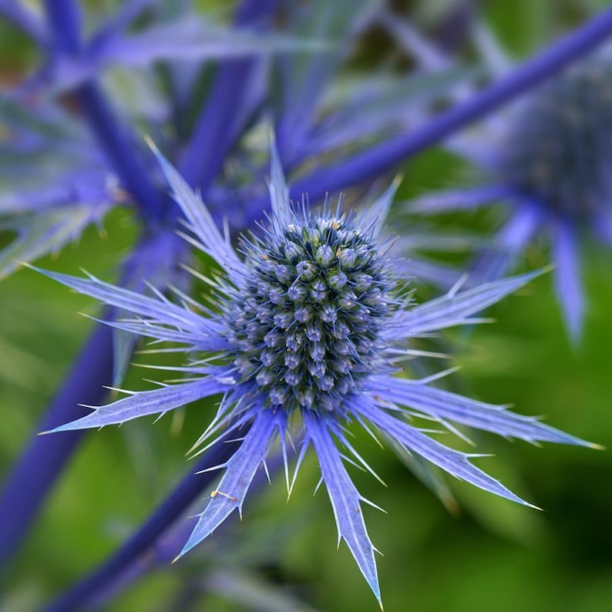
**the depth at the dark blue-green flower center seen at (310,313)?
A. 13 cm
B. 25 cm**
A

**Distance of the dark blue-green flower center seen at (310,313) relative to pixel (38,196)?
A. 12 cm
B. 22 cm
C. 6 cm**
C

**How much distance separates the camera from pixel (328,261)?
A. 45 cm
B. 7 cm
C. 13 cm
D. 24 cm**
C

**Tell me the distance from the camera to pixel (57,25).
A. 150 cm
B. 34 cm
C. 72 cm
D. 16 cm**
D

**From the camera, how far is pixel (351,138)?
A. 19 cm
B. 12 cm
C. 30 cm**
A

**How far does pixel (38,196) lie from the point of view of this shot?
A. 37 cm
B. 17 cm**
B

**Please estimate how far pixel (328,261) lies from pixel (351,138).
A. 7 cm
B. 12 cm**
A

